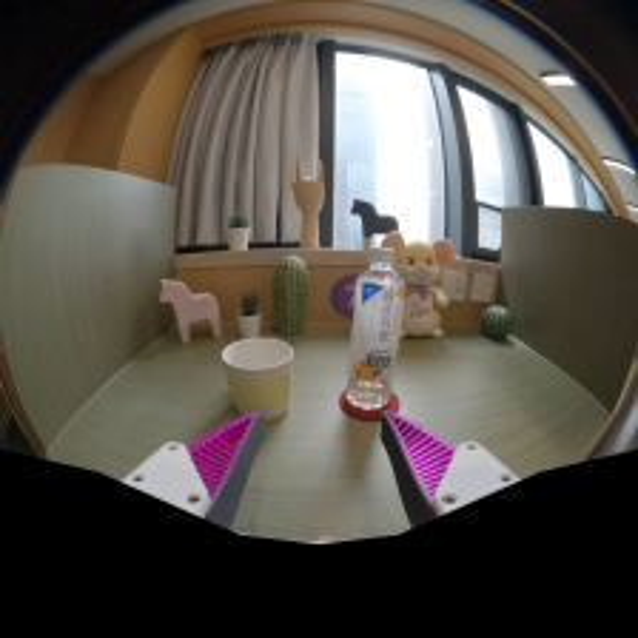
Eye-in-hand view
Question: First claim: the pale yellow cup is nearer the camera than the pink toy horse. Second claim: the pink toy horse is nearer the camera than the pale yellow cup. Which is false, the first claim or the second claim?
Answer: the second claim

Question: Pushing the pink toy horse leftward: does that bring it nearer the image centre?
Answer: no

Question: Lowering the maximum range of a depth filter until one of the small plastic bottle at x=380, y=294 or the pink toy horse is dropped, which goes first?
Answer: the pink toy horse

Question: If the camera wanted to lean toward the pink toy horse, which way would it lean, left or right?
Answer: left

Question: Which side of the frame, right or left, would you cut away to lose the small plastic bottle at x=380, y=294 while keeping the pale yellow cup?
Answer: right

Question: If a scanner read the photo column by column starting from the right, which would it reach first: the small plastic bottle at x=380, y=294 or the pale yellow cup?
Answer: the small plastic bottle

